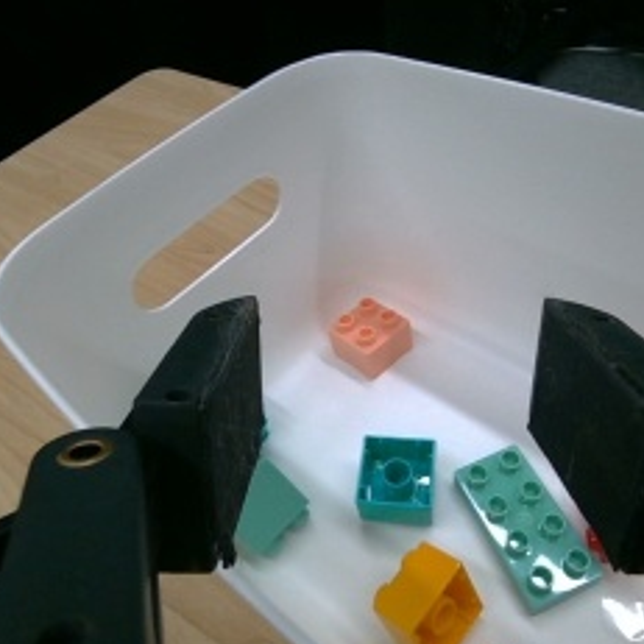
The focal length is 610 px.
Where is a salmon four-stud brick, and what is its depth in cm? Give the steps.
Position in the image: (372, 333)
Edge pixels: (346, 312), (395, 362)
Apparent span = sqrt((395 - 346)^2 + (362 - 312)^2) = 70 px
Physical span ≈ 3.6 cm
Distance from the camera = focal length * physical span / apparent span = 610 * 3.6 / 70 = 31.4 cm
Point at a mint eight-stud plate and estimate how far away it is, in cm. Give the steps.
Position in the image: (525, 528)
Edge pixels: (488, 456), (568, 596)
Apparent span = sqrt((568 - 488)^2 + (596 - 456)^2) = 161 px
Physical span ≈ 6.4 cm
Distance from the camera = focal length * physical span / apparent span = 610 * 6.4 / 161 = 24.2 cm
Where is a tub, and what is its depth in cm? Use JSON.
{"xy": [595, 174], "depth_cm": 21.5}
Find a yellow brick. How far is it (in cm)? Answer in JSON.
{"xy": [430, 595], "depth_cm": 21.7}
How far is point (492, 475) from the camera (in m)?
0.26
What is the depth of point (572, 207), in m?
0.23
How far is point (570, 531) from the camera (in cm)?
24.4
